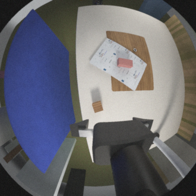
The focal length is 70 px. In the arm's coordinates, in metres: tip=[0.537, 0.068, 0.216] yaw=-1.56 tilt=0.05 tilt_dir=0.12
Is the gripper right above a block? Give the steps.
Block: at (97, 106)
Spot straight below the gripper: (105, 106)
Gap right in the image ≈ -0.034 m
Gap up in the image ≈ 0.005 m
Image right, in the arm's axes = (cos(yaw), sin(yaw)) = (cos(-1.56), sin(-1.56)) = (0.011, -1.000)
Image up, in the arm's axes = (-sin(yaw), cos(yaw)) = (1.000, 0.011)
Move = gap right × image right + gap up × image up = -0.034 × (0.011, -1.000) + 0.005 × (1.000, 0.011) = (0.005, 0.034) m
Goal = tip + move = (0.537, 0.068) + (0.005, 0.034) = (0.542, 0.102) m
Distance to move = √(0.005² + 0.034²) = 0.034 m
Lined up (within 0.02 m)? 0.034 ≥ 0.02, so no
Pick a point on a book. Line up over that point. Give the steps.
Book: at (110, 63)
Spot straight below the gripper: (105, 106)
Gap right in the image ≈ 0.019 m
Gap up in the image ≈ 0.176 m
Image right, in the arm's axes = (cos(yaw), sin(yaw)) = (cos(-1.56), sin(-1.56)) = (0.011, -1.000)
Image up, in the arm's axes = (-sin(yaw), cos(yaw)) = (1.000, 0.011)
Move = gap right × image right + gap up × image up = 0.019 × (0.011, -1.000) + 0.176 × (1.000, 0.011) = (0.176, -0.017) m
Goal = tip + move = (0.537, 0.068) + (0.176, -0.017) = (0.713, 0.051) m
Distance to move = √(0.176² + (-0.017)²) = 0.177 m
Lined up before moving (within 0.02 m)? 0.177 ≥ 0.02, so no
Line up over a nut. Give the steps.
Nut: at (134, 49)
Spot straight below the gripper: (105, 106)
Gap right in the image ≈ 0.149 m
Gap up in the image ≈ 0.270 m
Image right, in the arm's axes = (cos(yaw), sin(yaw)) = (cos(-1.56), sin(-1.56)) = (0.011, -1.000)
Image up, in the arm's axes = (-sin(yaw), cos(yaw)) = (1.000, 0.011)
Move = gap right × image right + gap up × image up = 0.149 × (0.011, -1.000) + 0.270 × (1.000, 0.011) = (0.272, -0.146) m
Goal = tip + move = (0.537, 0.068) + (0.272, -0.146) = (0.809, -0.078) m
Distance to move = √(0.272² + (-0.146)²) = 0.309 m
Lined up before moving (within 0.02 m)? 0.309 ≥ 0.02, so no
